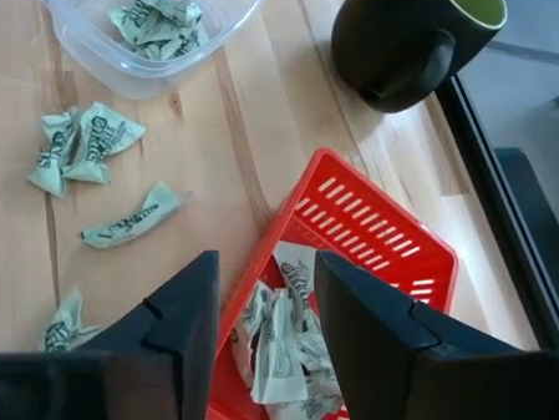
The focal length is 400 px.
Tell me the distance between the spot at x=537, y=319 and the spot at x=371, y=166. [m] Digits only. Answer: 0.192
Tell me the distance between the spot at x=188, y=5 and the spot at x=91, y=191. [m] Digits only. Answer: 0.133
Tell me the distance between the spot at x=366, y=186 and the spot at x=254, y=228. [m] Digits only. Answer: 0.073
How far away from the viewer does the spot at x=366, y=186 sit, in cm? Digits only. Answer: 24.1
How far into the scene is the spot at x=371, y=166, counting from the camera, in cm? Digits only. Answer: 33.5
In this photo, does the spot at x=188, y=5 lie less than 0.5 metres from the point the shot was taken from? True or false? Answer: True
